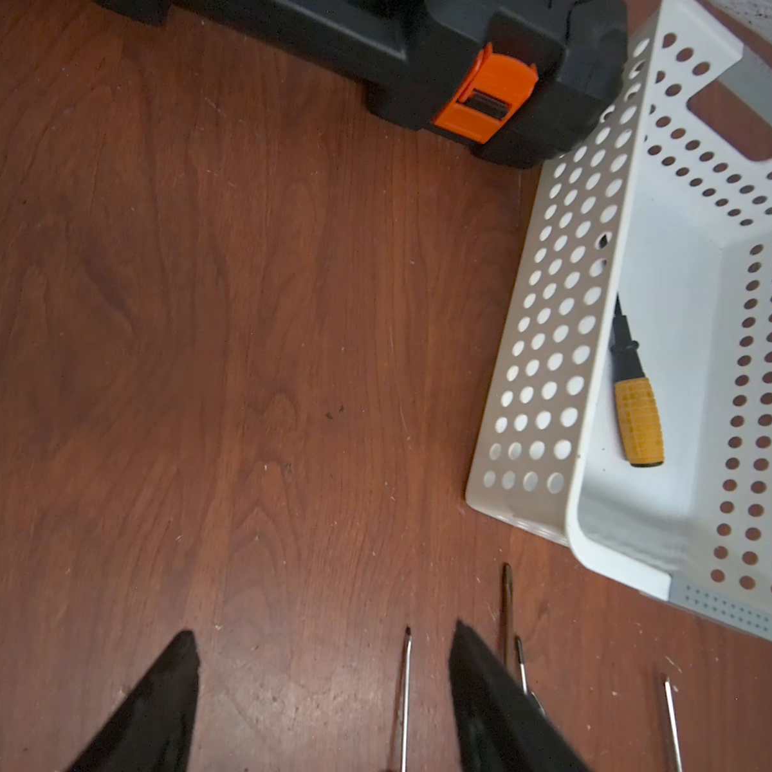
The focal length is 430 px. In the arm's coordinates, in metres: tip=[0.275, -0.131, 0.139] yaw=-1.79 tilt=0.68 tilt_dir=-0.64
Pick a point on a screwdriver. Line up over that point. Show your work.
Screwdriver: pixel (631, 387)
Going straight down, the gripper lands at: (241, 543)
Offset right in the picture ≈ 0.252 m
Offset up in the picture ≈ 0.083 m
Picture right, in the arm's axes = (cos(yaw), sin(yaw)) = (cos(-1.79), sin(-1.79)) = (-0.217, -0.976)
Picture up, in the arm's axes = (-sin(yaw), cos(yaw)) = (0.976, -0.217)
Move = offset right × picture right + offset up × picture up = 0.252 × (-0.217, -0.976) + 0.083 × (0.976, -0.217) = (0.026, -0.264) m
Target = tip + move = (0.275, -0.131) + (0.026, -0.264) = (0.301, -0.395) m
Distance to move = √(0.026² + (-0.264)²) = 0.265 m
Lined up before the move (within 0.02 m)? 0.265 ≥ 0.02, so no
